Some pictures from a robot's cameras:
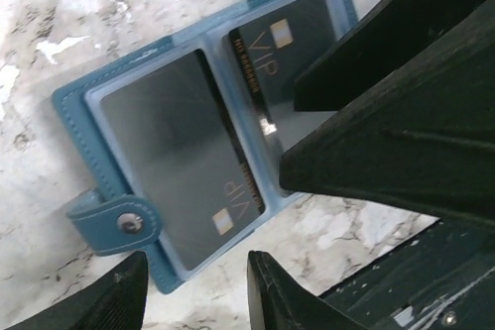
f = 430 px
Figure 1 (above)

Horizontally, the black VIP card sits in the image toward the left.
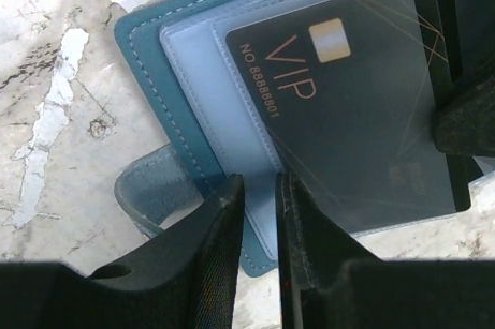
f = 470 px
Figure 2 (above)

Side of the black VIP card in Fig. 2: right.
